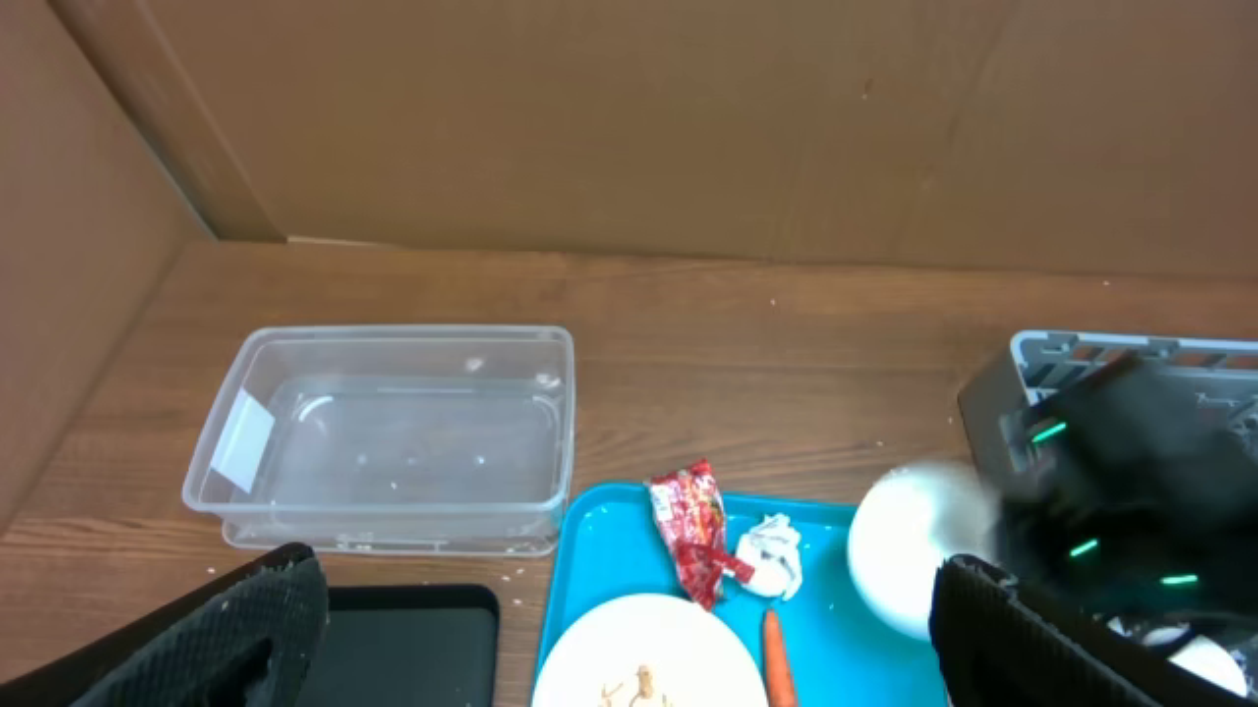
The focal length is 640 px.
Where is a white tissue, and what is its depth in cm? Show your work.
Position in the image: (767, 550)
Endpoints: (765, 520), (772, 596)
Span in the image = sqrt((772 - 765)^2 + (596 - 520)^2) = 76 px
True span: about 6.5 cm
Depth = focal length * true span / span in the image = 640 * 6.5 / 76 = 54.7 cm
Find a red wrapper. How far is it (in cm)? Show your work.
Position in the image: (688, 507)
Endpoints: (673, 471), (721, 586)
Span in the image = sqrt((721 - 673)^2 + (586 - 471)^2) = 125 px
True span: about 10.9 cm
Depth = focal length * true span / span in the image = 640 * 10.9 / 125 = 55.8 cm
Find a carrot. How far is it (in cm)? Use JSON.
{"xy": [775, 666], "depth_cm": 52.2}
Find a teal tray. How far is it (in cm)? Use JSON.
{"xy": [861, 666], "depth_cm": 53.4}
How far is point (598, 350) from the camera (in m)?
0.730
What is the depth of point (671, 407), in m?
0.686
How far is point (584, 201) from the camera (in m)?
0.758
